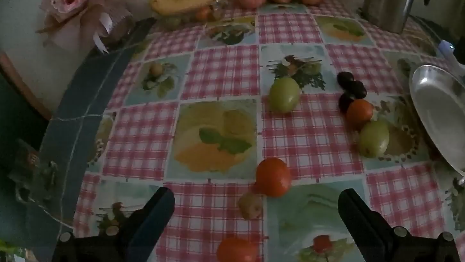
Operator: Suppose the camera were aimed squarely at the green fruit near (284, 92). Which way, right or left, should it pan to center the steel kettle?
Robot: right
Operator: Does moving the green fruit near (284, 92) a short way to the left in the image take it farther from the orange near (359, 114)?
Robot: yes
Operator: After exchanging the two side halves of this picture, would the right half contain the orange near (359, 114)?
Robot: no
